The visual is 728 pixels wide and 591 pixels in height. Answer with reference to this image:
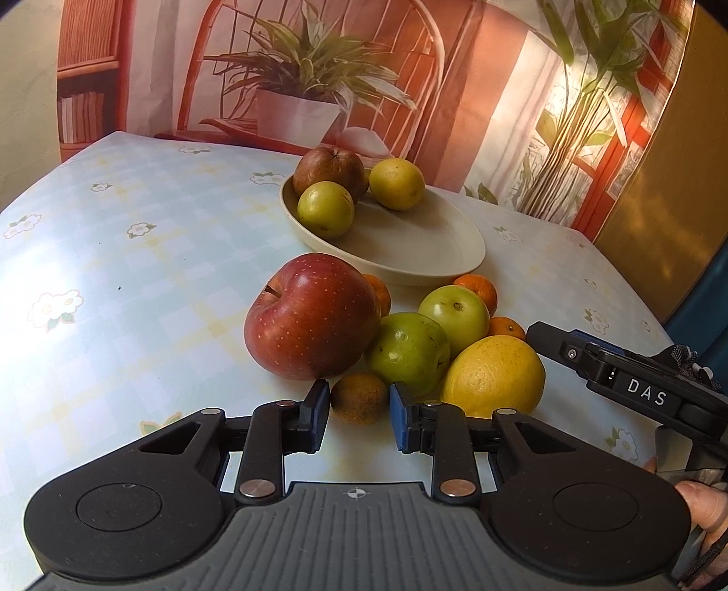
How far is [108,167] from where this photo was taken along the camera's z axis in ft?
0.987

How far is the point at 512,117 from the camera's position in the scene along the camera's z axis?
1.611 feet

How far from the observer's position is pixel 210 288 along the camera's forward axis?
0.699ft

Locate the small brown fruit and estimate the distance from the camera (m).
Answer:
[358, 398], 0.146 m

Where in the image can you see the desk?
(137, 282)

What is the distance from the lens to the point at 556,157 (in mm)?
533

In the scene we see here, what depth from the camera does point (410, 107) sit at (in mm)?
480

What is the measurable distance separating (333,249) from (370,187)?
138 mm

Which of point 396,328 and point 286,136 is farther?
point 286,136

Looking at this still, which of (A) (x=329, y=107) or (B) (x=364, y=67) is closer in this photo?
(B) (x=364, y=67)

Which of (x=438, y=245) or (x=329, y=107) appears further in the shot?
(x=329, y=107)

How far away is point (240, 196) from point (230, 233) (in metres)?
0.069

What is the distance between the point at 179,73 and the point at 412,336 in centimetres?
56.9

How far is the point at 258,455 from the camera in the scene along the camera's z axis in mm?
73

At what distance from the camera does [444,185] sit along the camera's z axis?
0.595 meters

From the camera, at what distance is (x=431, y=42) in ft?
1.307

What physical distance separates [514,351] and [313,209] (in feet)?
0.573

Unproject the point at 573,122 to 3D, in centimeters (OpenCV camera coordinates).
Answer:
(41.0, -35.0, 47.7)

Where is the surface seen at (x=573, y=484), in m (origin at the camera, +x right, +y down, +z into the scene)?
(0.046, 0.037, 0.053)
